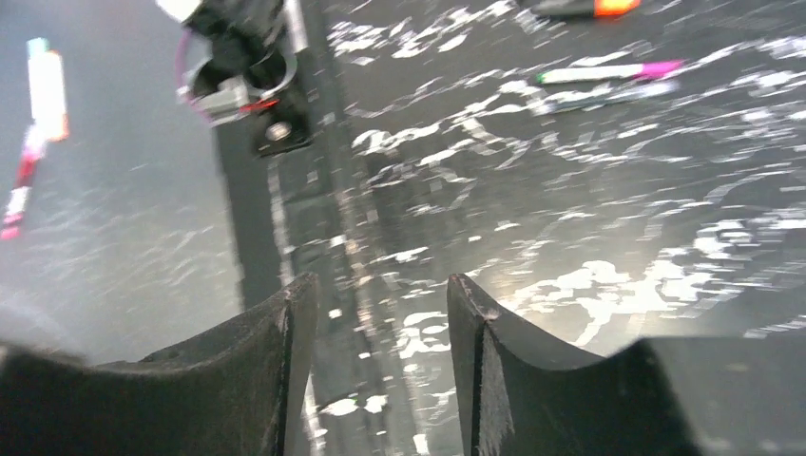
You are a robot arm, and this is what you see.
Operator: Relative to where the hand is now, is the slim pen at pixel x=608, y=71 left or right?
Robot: right
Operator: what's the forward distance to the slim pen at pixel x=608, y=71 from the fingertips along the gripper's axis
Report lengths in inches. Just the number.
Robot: 13.1
